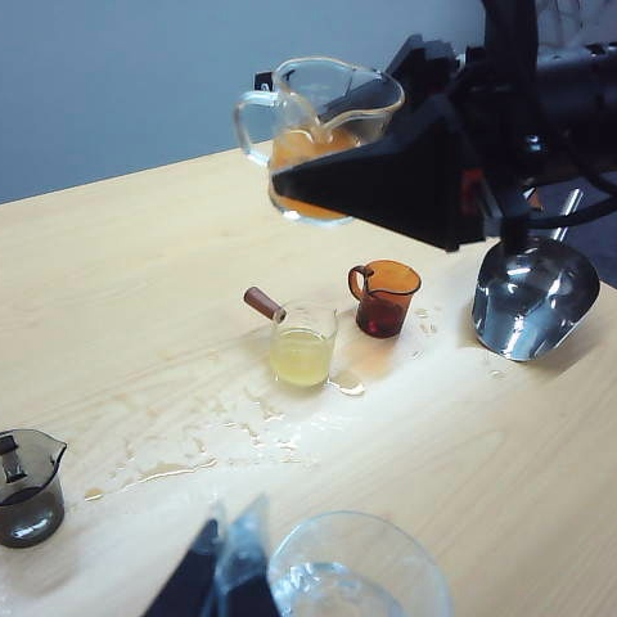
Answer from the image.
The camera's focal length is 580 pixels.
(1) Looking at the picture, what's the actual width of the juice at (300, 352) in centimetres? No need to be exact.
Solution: 6 centimeters.
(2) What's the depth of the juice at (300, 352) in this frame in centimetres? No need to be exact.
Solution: 53 centimeters.
